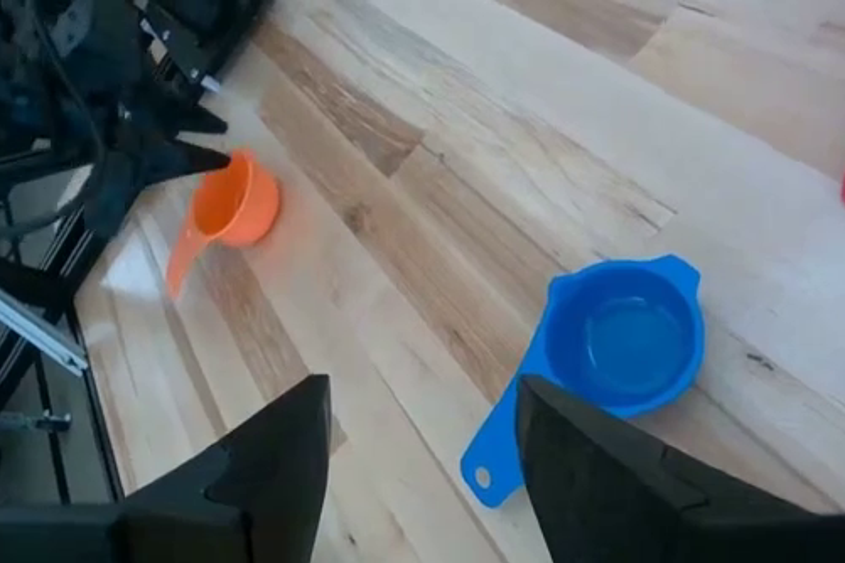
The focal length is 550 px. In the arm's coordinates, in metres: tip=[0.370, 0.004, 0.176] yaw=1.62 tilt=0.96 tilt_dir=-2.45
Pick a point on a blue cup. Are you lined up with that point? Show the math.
Blue cup: at (616, 348)
Where the gripper would land if it went straight down: (666, 463)
Offset right in the image ≈ -0.011 m
Offset up in the image ≈ 0.053 m
Image right, in the arm's axes = (cos(yaw), sin(yaw)) = (cos(1.62), sin(1.62)) = (-0.049, 0.999)
Image up, in the arm's axes = (-sin(yaw), cos(yaw)) = (-0.999, -0.049)
Move = offset right × image right + offset up × image up = -0.011 × (-0.049, 0.999) + 0.053 × (-0.999, -0.049) = (-0.052, -0.014) m
Goal = tip + move = (0.370, 0.004) + (-0.052, -0.014) = (0.318, -0.010) m
Distance to move = √((-0.052)² + (-0.014)²) = 0.054 m
Lined up (within 0.02 m)? 0.054 ≥ 0.02, so no
